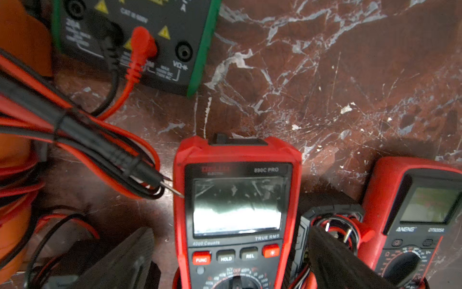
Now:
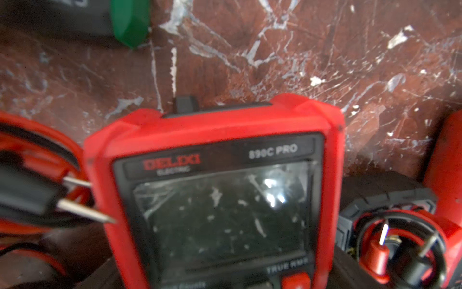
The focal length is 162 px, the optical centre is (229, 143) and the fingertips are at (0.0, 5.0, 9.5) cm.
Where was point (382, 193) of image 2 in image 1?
[330, 204]
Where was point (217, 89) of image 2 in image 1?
[233, 124]
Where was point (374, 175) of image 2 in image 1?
[329, 193]
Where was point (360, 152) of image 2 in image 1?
[321, 176]
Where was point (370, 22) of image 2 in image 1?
[330, 97]
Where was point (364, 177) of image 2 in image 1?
[322, 194]
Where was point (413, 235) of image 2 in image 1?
[343, 230]
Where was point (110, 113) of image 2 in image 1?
[161, 130]
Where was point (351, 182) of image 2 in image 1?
[313, 196]
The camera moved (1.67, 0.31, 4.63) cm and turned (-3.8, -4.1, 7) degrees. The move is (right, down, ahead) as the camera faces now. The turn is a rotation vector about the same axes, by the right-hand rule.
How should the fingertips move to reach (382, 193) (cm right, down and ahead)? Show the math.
Match in image 1: (330, 204)
Lens distortion: small
With the camera's turn undone = (330, 204) rotated by (3.8, 4.1, -7) degrees = (351, 181)
Disparity in x = 351 − 382 = -31 px
Pixels from centre = 351 − 229 = 122 px
Depth = (focal length × move right − pixels from centre × move ahead) / disparity = (162 × 1.67 − 122 × 4.63) / (-31) = (270.54 − 564.86) / (-31) = -294.32 / (-31) = 9.5 cm
Right of the camera ≈ 8.9 cm
Down from the camera ≈ 2.7 cm
From the fingertips = (right, down, depth) − fingertips = (8.9, 2.7, 9.5) − (0.0, 5.0, 9.5) = (8.9, -2.3, 0.0) cm
Between the fingers? no
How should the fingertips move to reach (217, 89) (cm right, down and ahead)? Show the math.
Match in image 1: (233, 124)
Lens distortion: small
With the camera's turn undone = (233, 124) rotated by (3.8, 4.1, -7) degrees = (242, 112)
Disparity in x = 242 − 217 = 25 px
Pixels from centre = 242 − 229 = 13 px
Depth = (focal length × move right − pixels from centre × move ahead) / disparity = (162 × 1.67 − 13 × 4.63) / 25 = (270.54 − 60.19) / 25 = 210.35 / 25 = 8.4 cm
Right of the camera ≈ -0.7 cm
Down from the camera ≈ -2.6 cm
From the fingertips = (right, down, depth) − fingertips = (-0.7, -2.6, 8.4) − (0.0, 5.0, 9.5) = (-0.7, -7.6, -1.1) cm
Between the fingers? no
